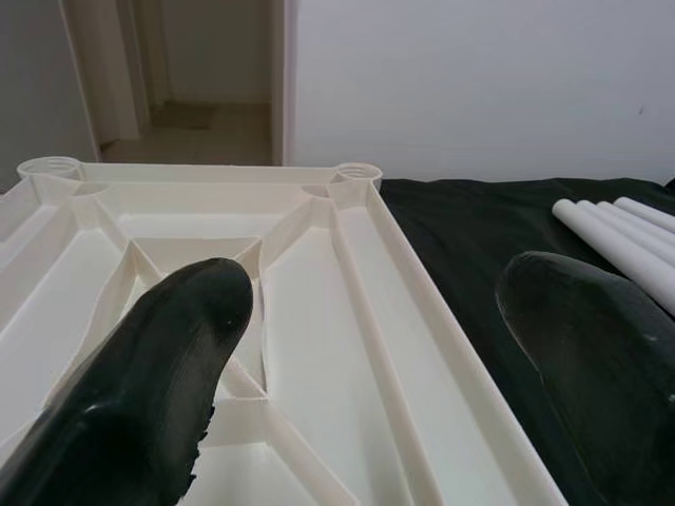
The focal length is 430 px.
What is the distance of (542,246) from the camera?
44.3 centimetres

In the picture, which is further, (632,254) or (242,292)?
(632,254)

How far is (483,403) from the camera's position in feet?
0.685

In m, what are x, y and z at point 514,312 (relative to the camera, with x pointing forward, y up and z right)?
(0.096, -0.014, 0.038)

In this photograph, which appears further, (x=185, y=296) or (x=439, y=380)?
(x=439, y=380)

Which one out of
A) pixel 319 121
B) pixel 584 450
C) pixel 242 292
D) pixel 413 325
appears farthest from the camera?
pixel 319 121

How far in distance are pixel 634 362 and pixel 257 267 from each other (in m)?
0.285

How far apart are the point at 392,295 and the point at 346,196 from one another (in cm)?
15.0

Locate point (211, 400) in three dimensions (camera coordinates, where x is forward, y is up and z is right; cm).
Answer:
(8.3, -2.9, -2.5)

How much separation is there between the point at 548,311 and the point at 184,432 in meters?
0.068

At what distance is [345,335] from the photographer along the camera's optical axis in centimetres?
26.9

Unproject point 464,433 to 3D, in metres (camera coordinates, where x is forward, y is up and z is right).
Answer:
(0.200, -0.085, 0.057)

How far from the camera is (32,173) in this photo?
1.133 feet

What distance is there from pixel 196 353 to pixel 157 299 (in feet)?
0.037

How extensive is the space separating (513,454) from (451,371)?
2.18 inches

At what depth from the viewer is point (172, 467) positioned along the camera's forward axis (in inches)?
2.56

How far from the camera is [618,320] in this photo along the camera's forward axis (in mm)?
66

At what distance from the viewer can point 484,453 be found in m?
0.190

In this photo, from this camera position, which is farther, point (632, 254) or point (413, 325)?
point (632, 254)

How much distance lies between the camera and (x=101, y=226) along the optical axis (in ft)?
1.149

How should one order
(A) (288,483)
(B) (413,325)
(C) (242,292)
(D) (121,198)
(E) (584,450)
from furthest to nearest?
(D) (121,198), (B) (413,325), (A) (288,483), (C) (242,292), (E) (584,450)

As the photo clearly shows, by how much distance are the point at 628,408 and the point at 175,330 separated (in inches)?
2.70

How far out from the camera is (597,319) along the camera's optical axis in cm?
6.9
